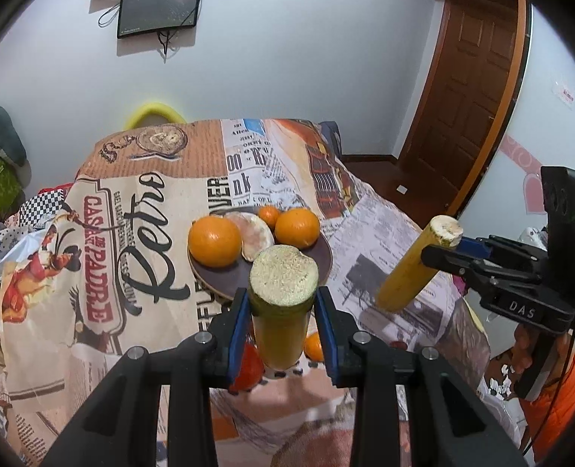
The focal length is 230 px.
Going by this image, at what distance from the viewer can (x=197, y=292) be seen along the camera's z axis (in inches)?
10.06

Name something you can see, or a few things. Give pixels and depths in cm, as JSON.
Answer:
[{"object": "tomato", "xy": [247, 366], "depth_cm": 17.6}, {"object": "tablecloth", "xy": [139, 331], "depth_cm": 20.3}]

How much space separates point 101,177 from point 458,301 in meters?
0.712

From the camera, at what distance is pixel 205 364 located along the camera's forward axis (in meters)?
0.066

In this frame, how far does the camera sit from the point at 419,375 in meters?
0.056

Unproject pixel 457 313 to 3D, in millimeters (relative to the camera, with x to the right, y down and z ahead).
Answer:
(282, 131, 289)

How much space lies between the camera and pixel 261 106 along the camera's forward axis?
1.246 m

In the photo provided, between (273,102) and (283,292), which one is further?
(273,102)

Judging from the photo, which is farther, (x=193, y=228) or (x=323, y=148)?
(x=323, y=148)

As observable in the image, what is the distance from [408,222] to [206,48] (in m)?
1.219

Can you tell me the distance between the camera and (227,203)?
0.394 m

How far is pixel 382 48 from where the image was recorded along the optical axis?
1.194m

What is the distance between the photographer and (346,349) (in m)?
0.073

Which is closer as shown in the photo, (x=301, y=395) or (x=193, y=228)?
(x=301, y=395)

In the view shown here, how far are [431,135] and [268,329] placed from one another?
7.151ft

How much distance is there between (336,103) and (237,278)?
158.6 cm

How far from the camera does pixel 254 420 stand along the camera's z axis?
162mm

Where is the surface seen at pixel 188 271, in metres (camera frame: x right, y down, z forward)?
(-0.126, 0.049, 0.274)
